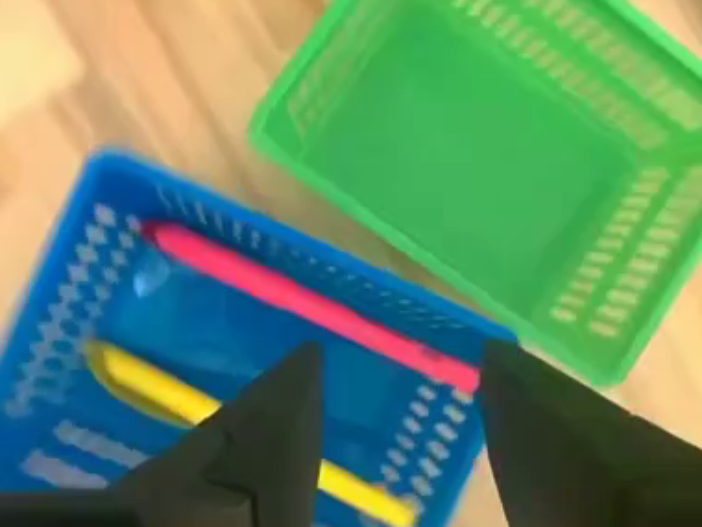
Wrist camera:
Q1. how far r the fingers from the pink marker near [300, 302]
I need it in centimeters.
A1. 11.0

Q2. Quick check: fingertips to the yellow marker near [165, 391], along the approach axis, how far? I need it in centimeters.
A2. 9.5

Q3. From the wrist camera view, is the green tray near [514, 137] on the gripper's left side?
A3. no

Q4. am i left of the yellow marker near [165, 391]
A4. no

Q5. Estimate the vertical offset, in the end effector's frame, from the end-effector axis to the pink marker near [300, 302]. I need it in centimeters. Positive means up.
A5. -3.3

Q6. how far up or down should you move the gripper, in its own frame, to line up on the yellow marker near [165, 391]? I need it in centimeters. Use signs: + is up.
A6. -6.7

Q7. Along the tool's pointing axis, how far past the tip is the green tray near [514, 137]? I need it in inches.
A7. 6.4

